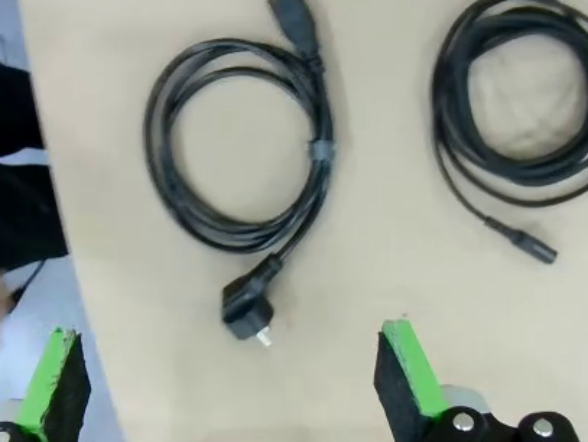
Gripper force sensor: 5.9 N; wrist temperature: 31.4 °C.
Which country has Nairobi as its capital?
Kenya
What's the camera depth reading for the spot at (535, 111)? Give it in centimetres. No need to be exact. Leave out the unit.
32
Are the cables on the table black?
Yes, they are black.
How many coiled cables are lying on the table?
There are two coiled cables on the table.
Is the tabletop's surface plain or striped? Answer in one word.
Plain
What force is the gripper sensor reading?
The gripper force sensor reads 5.9 N.
